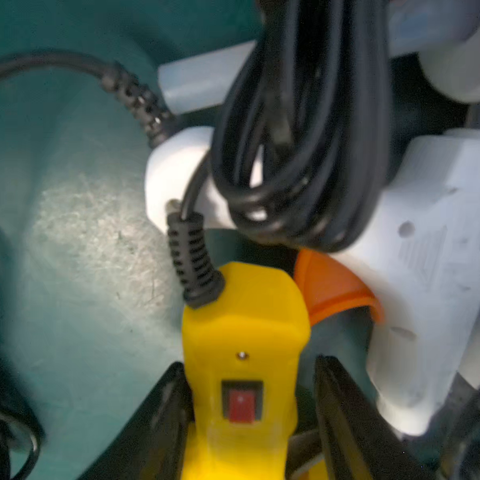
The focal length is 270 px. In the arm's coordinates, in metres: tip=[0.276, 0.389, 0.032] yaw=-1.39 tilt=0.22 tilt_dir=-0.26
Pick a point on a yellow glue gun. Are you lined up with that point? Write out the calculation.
Yellow glue gun: pixel (239, 374)
Where the gripper would land: (261, 386)
Offset right in the picture ≈ -0.009 m
Offset up in the picture ≈ 0.022 m
Picture right, in the arm's axes = (cos(yaw), sin(yaw)) = (cos(-1.39), sin(-1.39)) = (0.180, -0.984)
Picture up, in the arm's axes = (-sin(yaw), cos(yaw)) = (0.984, 0.180)
Move = offset right × picture right + offset up × picture up = -0.009 × (0.180, -0.984) + 0.022 × (0.984, 0.180) = (0.020, 0.013) m
New position = tip + move = (0.276, 0.389) + (0.020, 0.013) = (0.296, 0.402) m
Distance to move = √(0.020² + 0.013²) = 0.024 m
Lined up (within 0.02 m)? 0.024 ≥ 0.02, so no
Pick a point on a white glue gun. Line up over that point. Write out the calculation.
White glue gun: pixel (424, 257)
Where the gripper would land: (261, 386)
Offset right in the picture ≈ 0.046 m
Offset up in the picture ≈ 0.046 m
Picture right, in the arm's axes = (cos(yaw), sin(yaw)) = (cos(-1.39), sin(-1.39)) = (0.180, -0.984)
Picture up, in the arm's axes = (-sin(yaw), cos(yaw)) = (0.984, 0.180)
Move = offset right × picture right + offset up × picture up = 0.046 × (0.180, -0.984) + 0.046 × (0.984, 0.180) = (0.054, -0.037) m
New position = tip + move = (0.276, 0.389) + (0.054, -0.037) = (0.330, 0.352) m
Distance to move = √(0.054² + (-0.037)²) = 0.065 m
Already lined up (within 0.02 m)? 0.065 ≥ 0.02, so no
